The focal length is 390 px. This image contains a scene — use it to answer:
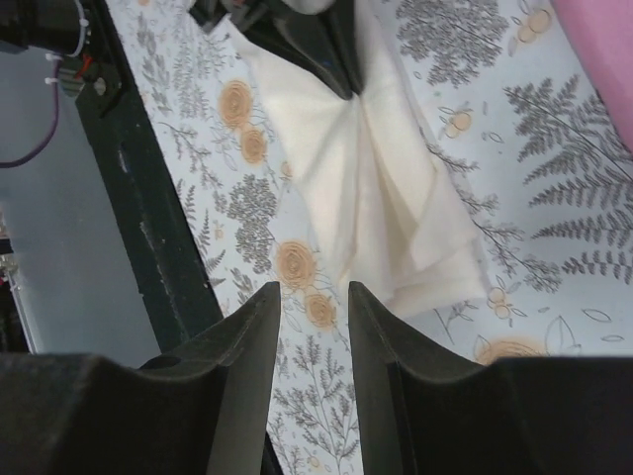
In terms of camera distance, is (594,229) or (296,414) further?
(296,414)

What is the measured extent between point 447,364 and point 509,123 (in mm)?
186

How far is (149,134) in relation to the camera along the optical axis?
1.344ft

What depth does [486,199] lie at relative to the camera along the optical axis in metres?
0.226

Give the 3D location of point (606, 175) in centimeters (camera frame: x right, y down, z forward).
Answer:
(14.5, -3.3, 19.2)

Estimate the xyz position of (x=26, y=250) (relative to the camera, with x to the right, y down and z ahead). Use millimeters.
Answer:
(-509, 16, 672)

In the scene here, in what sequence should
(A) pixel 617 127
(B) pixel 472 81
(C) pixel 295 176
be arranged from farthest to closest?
(C) pixel 295 176 > (B) pixel 472 81 > (A) pixel 617 127

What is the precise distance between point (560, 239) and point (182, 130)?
0.329m

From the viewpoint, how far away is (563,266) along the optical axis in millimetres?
208

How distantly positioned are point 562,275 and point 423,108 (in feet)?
0.410

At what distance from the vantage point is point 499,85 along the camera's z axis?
0.214 m

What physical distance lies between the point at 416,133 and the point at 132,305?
404mm

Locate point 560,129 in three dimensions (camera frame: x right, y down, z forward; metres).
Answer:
(0.127, -0.059, 0.200)

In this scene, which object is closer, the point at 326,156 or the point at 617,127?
the point at 617,127

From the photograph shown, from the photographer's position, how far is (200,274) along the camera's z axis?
0.393 metres

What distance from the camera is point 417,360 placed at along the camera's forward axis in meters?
0.074

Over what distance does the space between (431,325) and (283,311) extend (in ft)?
0.423

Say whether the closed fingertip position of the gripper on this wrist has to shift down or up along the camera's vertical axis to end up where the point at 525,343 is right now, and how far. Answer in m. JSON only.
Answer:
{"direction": "down", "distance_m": 0.040}

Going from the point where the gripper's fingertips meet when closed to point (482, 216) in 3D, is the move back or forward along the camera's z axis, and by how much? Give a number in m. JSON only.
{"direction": "forward", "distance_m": 0.079}

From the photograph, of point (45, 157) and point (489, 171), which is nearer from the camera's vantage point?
point (489, 171)

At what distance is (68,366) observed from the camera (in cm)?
3.3

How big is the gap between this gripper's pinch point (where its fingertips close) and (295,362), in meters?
0.201

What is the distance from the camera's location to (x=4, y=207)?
704mm

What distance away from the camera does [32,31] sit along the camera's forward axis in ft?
1.300

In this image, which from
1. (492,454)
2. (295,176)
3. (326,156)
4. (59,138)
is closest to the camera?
(492,454)

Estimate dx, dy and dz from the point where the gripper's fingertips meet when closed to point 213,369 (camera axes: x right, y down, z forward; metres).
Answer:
(-0.016, 0.003, -0.083)

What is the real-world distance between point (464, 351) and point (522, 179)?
11.1 cm
